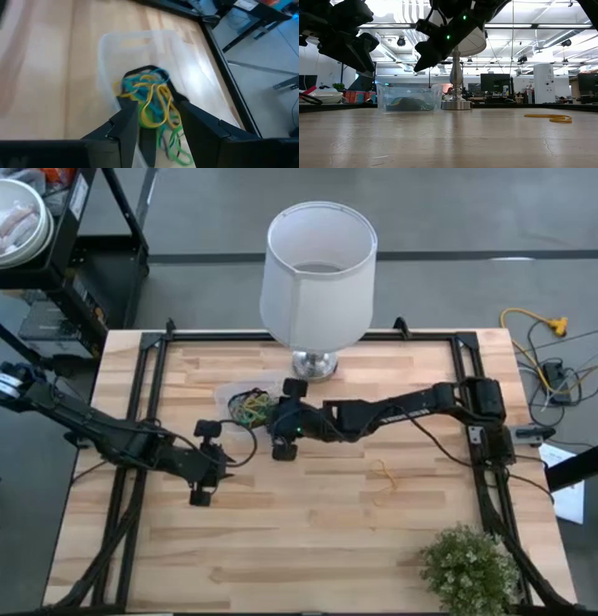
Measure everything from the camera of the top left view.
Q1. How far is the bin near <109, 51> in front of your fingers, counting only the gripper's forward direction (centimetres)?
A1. The fingertips would come level with the bin near <109, 51> after a forward move of 17.7 cm.

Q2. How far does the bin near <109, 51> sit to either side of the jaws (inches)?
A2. Seen from the wrist camera, the bin near <109, 51> is offset from the fingertips by 3.2 in left.

